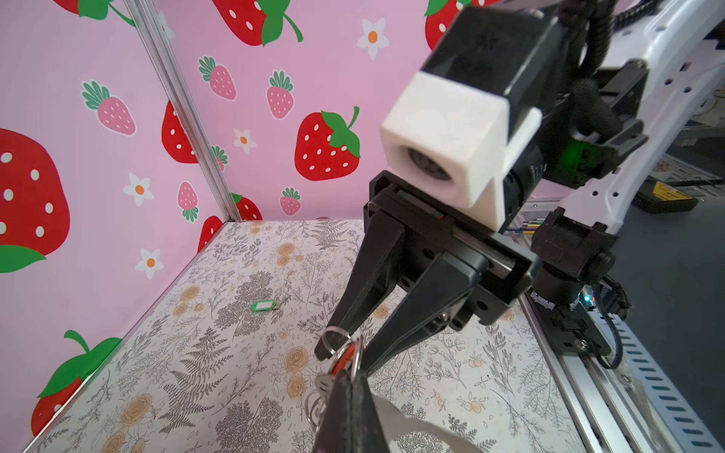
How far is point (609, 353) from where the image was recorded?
353 mm

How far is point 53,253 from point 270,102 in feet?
1.575

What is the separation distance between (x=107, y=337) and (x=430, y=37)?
82.5 centimetres

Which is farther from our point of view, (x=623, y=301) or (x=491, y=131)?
(x=623, y=301)

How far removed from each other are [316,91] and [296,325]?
1.579ft

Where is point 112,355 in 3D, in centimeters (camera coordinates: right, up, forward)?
(-43.5, -19.9, 45.9)

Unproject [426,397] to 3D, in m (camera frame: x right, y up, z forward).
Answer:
(0.103, -0.203, 0.345)

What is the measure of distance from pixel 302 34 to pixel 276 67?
0.088 meters

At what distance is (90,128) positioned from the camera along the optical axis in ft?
1.504

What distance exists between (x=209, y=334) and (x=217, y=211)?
1.366 feet

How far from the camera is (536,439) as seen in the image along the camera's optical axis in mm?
299

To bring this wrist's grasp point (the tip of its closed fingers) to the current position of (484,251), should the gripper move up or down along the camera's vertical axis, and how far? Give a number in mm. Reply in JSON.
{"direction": "up", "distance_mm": 44}

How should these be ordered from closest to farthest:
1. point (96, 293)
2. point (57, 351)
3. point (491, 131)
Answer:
point (491, 131)
point (57, 351)
point (96, 293)

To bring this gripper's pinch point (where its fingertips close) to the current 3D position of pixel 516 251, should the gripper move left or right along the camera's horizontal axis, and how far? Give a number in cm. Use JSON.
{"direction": "right", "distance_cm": 8.4}

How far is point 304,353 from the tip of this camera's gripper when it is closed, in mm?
352

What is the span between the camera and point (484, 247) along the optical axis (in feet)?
0.441

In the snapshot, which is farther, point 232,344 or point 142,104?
point 142,104

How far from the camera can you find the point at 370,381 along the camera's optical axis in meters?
0.369

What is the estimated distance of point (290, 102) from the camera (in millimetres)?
606

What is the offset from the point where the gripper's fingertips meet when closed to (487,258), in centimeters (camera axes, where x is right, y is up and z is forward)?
(7.1, 4.1, 3.8)

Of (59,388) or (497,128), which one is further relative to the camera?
(59,388)

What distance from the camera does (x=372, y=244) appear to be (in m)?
0.142

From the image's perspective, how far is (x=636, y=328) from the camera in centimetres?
38.1

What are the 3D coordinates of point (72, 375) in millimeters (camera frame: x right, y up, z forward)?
(-471, -216, 424)

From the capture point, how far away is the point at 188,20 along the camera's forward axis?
54.3 centimetres

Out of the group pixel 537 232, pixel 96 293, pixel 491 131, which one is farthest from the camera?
pixel 96 293

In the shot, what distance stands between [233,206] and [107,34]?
1.410ft
